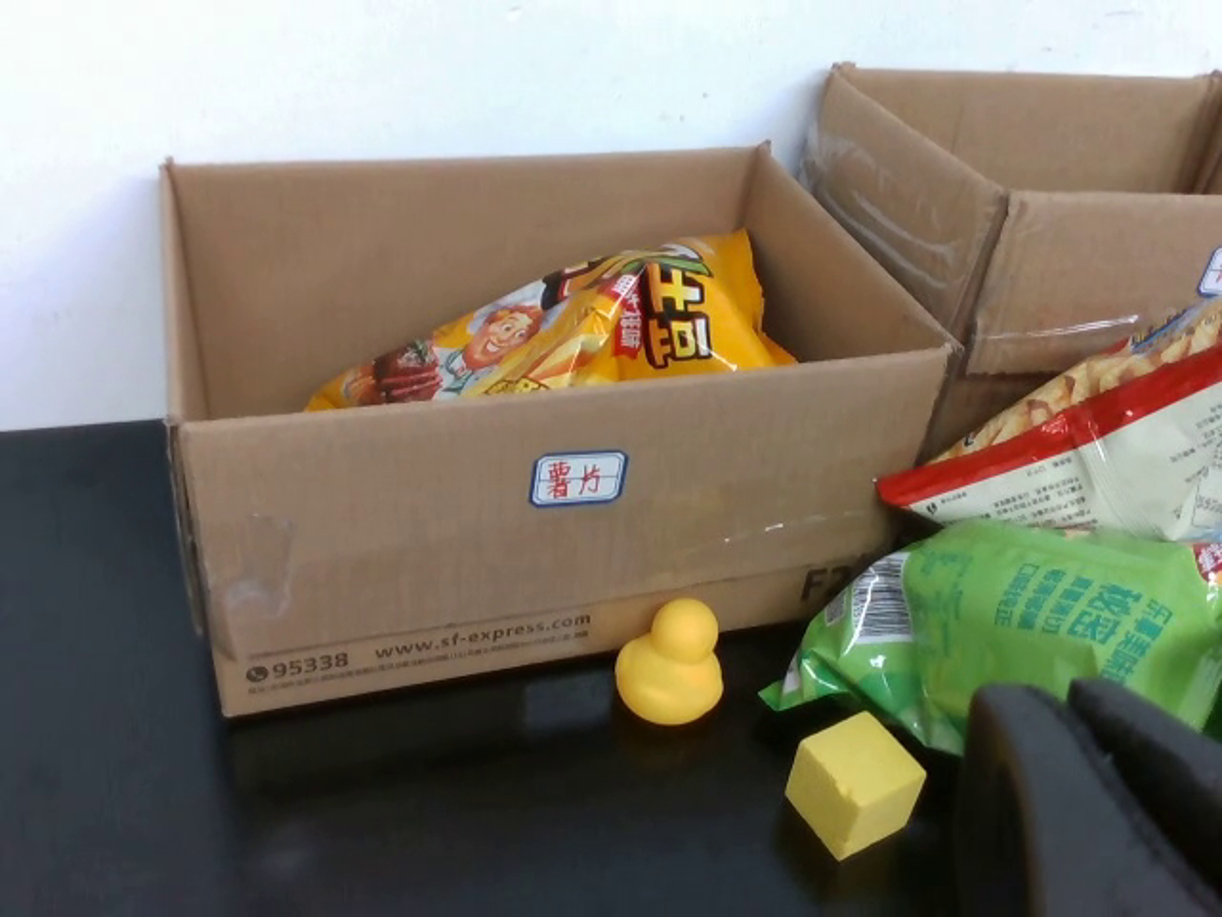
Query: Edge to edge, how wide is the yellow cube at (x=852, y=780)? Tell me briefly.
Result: The yellow cube at (x=852, y=780): about 2.0 in.
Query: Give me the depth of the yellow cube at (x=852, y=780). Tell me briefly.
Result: Roughly 17.9 in.
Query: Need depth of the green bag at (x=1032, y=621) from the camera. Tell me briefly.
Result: Close to 16.9 in.
